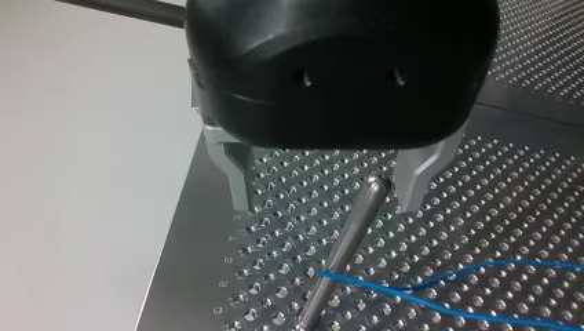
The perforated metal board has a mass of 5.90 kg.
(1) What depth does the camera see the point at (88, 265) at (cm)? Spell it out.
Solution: Thirty centimetres.
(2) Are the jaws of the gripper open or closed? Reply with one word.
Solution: Open
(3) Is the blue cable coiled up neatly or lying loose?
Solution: The blue cable is lying loose.
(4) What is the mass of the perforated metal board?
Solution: The perforated metal board has a mass of 5.90 kg.
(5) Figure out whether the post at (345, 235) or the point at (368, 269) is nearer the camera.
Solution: The post at (345, 235).
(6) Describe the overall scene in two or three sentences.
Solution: A black gripper with two grey fingers hangs over a metal board covered in a regular grid of holes. A shiny metal rod and a blue cable are in view near the gripper, and a plain pale surface fills the left side.
